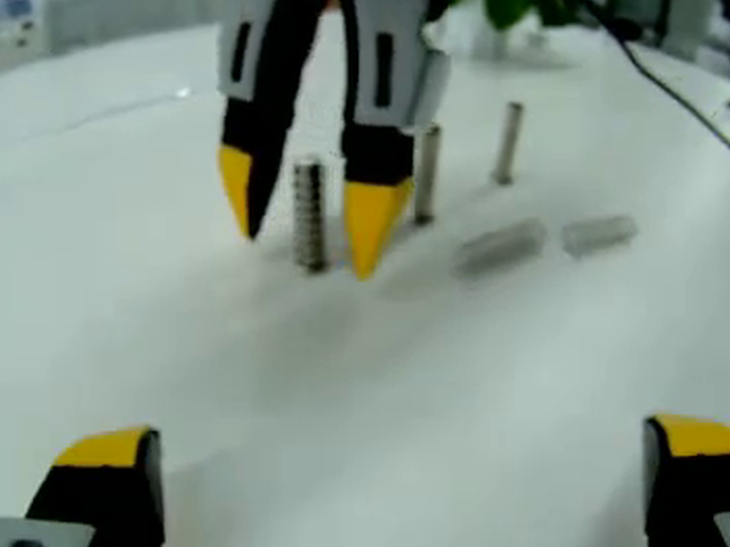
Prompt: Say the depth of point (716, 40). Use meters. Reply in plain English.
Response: The distance from the camera to point (716, 40) is 2.967m.

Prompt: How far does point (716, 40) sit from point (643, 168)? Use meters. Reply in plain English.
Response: The direct distance between point (643, 168) and point (716, 40) works out to 4.793m.

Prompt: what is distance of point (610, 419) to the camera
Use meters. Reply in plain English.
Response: Point (610, 419) sits 0.150m from the camera.

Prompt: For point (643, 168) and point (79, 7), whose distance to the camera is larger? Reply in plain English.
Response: Ranking point (643, 168) and point (79, 7) by depth, the farther comes out as point (79, 7).

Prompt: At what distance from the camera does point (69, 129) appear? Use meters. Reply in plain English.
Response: Seen from the camera, point (69, 129) lies at a depth of 0.369m.

